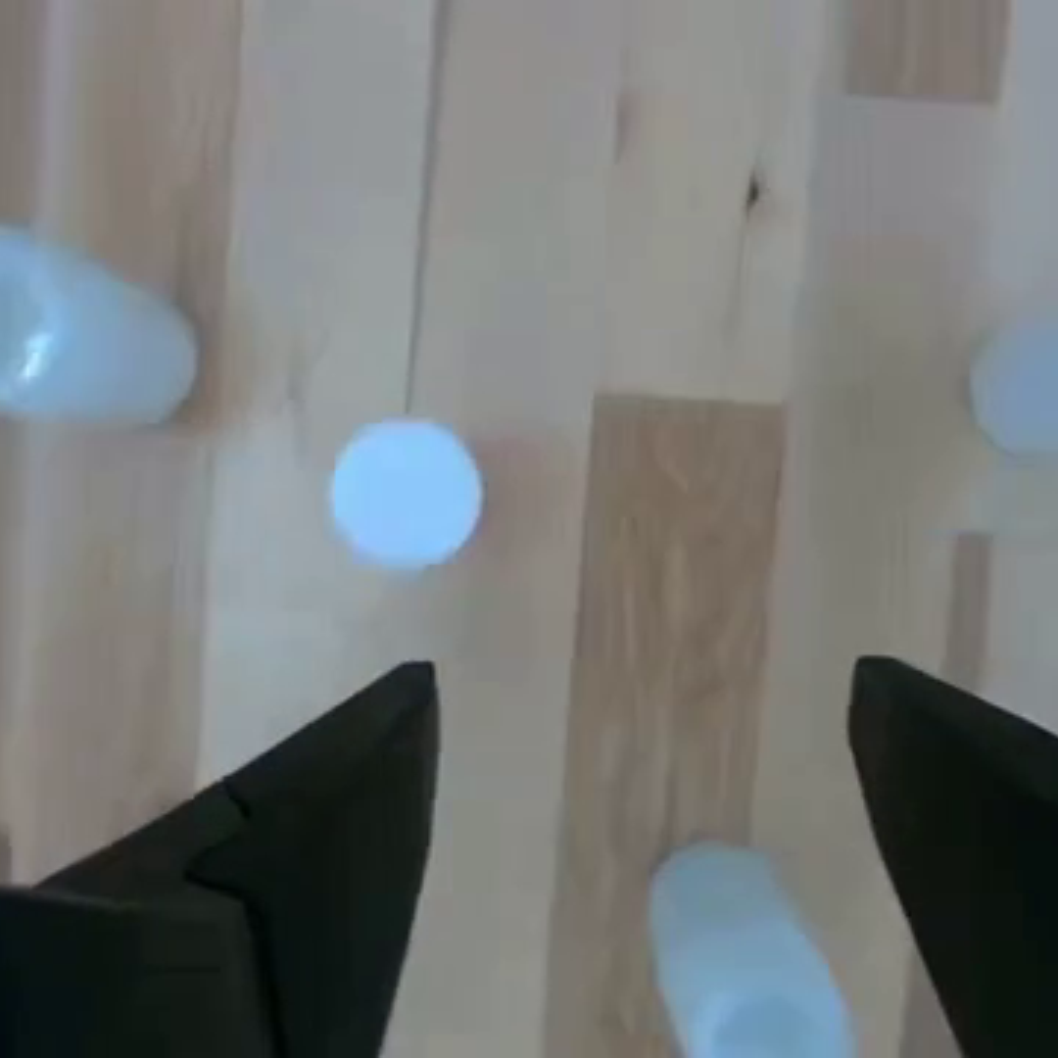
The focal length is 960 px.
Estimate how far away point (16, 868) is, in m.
0.228
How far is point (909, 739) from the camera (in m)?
0.091
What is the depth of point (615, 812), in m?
0.231
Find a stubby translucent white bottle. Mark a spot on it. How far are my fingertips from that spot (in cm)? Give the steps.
Where the fingertips would meet: pixel (644, 705), depth ~ 11.0 cm
Stubby translucent white bottle: pixel (745, 983), depth ~ 17.3 cm
Ahead = object depth - fingertip depth = 17.3 - 11.0 = 6.3 cm
Right of the fingertips ~ 2.4 cm
Down from the fingertips ~ 6.2 cm
Distance = sqrt(ahead**2 + right**2 + down**2) = sqrt(6.3**2 + 2.4**2 + 6.2**2) = 9.2 cm
